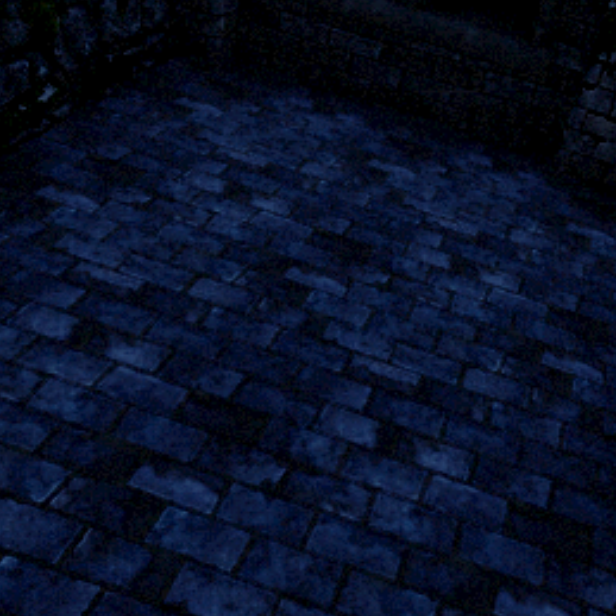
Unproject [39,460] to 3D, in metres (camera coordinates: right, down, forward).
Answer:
(-0.99, 0.57, 3.30)

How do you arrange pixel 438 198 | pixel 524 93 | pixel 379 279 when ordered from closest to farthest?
1. pixel 379 279
2. pixel 438 198
3. pixel 524 93

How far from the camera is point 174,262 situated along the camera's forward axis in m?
4.32

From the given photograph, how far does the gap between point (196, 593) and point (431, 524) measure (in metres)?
0.94

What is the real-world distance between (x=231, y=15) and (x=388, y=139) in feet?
5.51

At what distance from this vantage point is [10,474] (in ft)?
10.6

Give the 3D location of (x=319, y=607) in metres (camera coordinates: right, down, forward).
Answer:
(0.07, 1.07, 2.90)

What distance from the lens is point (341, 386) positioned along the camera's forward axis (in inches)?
147

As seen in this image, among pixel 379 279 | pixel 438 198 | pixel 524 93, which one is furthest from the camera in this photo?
pixel 524 93

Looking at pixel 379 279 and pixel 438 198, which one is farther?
pixel 438 198

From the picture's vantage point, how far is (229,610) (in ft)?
9.45

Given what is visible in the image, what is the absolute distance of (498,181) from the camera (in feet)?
18.1

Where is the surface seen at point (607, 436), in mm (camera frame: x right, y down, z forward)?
(1503, 639, 3653)

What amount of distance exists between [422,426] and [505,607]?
35.9 inches

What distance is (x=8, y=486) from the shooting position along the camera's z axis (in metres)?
3.20

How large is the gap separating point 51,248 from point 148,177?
88 centimetres

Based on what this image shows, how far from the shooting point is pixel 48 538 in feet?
10.00

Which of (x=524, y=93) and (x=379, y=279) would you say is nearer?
(x=379, y=279)

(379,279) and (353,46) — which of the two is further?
(353,46)

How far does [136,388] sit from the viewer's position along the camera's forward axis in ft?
11.9

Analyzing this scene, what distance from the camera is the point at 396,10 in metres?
5.61

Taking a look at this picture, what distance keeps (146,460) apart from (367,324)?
1.33 metres

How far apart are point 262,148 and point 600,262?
2466mm
